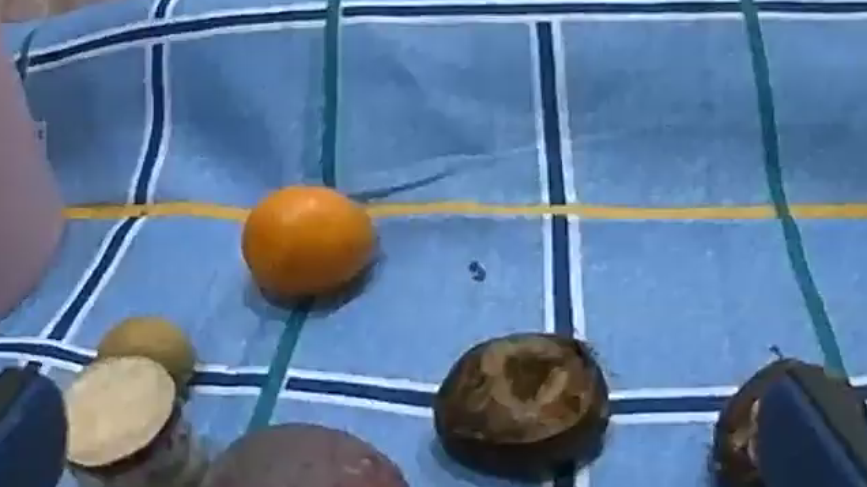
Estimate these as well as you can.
**The big orange at column 306, row 241 — how wide is it in reality?**
40 millimeters

**Give the depth of the big orange at column 306, row 241 relative to the camera.**
244 millimeters

